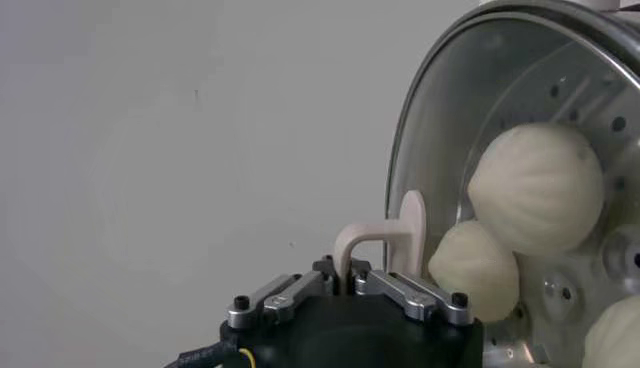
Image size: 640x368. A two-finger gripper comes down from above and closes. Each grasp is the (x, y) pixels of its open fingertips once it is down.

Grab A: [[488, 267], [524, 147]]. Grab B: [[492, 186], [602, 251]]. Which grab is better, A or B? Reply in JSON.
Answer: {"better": "B", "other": "finger_hits_object"}

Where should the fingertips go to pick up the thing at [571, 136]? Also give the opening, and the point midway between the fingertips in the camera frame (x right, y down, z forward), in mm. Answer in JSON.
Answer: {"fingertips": [[520, 263], [560, 116]], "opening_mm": 89, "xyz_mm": [124, 4, 185]}

